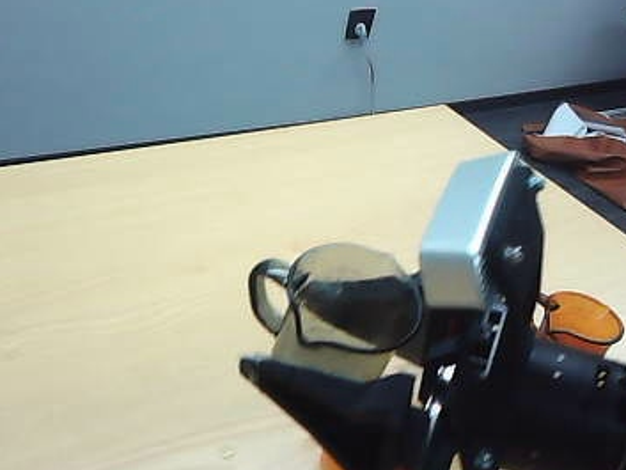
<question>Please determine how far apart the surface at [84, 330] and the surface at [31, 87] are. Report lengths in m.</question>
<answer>It comes to 1.540 metres.</answer>
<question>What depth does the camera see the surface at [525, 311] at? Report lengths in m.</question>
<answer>It's 0.306 metres away.</answer>
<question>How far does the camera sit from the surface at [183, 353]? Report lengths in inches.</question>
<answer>The depth is 22.4 inches.</answer>
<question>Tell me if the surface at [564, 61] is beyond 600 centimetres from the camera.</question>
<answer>no</answer>
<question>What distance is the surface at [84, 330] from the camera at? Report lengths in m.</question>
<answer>0.573 metres from the camera.</answer>
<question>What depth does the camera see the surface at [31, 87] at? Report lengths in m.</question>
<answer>Roughly 1.962 metres.</answer>
